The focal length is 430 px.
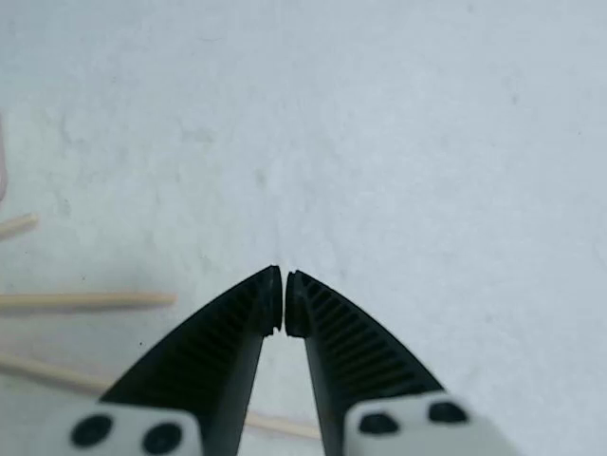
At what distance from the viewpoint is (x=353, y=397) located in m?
0.09

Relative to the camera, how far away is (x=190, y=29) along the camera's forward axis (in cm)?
28.2

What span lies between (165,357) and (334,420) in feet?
0.13

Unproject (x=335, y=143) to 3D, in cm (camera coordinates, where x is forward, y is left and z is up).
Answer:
(26.6, -1.4, 5.2)

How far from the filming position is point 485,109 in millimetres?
294

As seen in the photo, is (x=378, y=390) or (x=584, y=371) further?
(x=584, y=371)

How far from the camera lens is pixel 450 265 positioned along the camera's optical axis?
246 millimetres

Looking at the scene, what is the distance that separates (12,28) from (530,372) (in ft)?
1.19

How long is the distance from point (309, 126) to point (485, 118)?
122 mm

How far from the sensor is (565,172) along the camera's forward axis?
0.932ft

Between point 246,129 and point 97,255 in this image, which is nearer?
point 97,255

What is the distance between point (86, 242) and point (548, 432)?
25.5 cm

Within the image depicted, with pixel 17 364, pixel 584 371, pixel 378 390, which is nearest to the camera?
pixel 378 390

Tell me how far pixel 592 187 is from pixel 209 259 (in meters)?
0.25

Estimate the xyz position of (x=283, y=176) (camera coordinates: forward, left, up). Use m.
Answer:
(0.251, 0.017, 0.031)

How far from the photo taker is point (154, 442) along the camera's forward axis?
0.07 metres

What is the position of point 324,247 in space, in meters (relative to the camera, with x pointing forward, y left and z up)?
(0.238, -0.007, -0.011)

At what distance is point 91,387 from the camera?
0.639ft

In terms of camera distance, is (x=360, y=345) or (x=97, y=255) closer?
(x=360, y=345)

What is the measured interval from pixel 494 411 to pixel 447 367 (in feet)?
0.10

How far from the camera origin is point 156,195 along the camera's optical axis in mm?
235

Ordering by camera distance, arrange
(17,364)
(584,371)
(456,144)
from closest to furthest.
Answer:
(17,364) < (584,371) < (456,144)

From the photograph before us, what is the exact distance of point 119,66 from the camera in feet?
0.86
